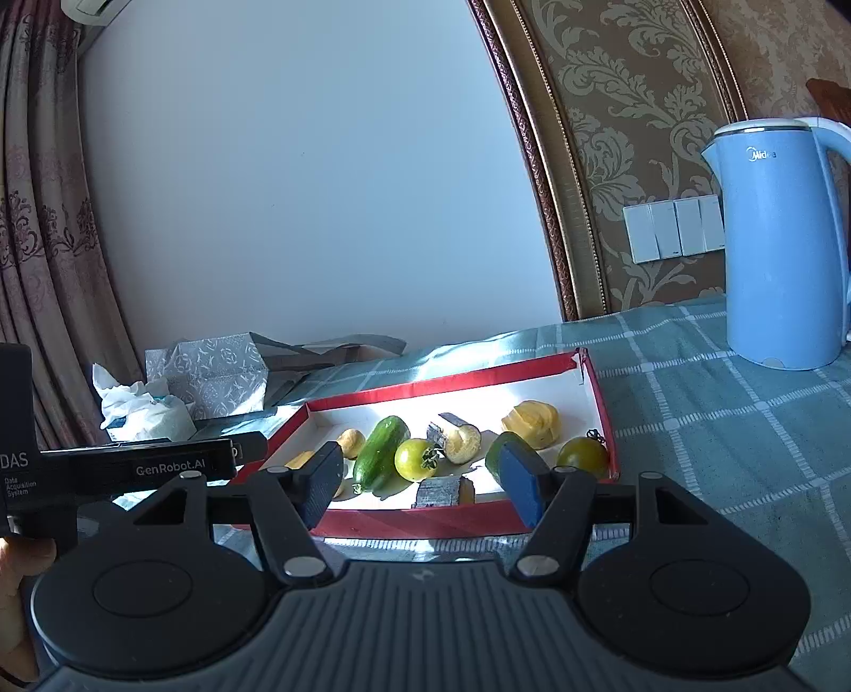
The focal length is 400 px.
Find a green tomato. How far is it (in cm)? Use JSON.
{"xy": [415, 460], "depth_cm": 29.3}
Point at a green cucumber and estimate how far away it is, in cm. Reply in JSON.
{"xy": [373, 467], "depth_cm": 30.9}
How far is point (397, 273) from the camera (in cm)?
74.9
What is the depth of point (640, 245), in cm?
52.9
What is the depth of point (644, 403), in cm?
30.5
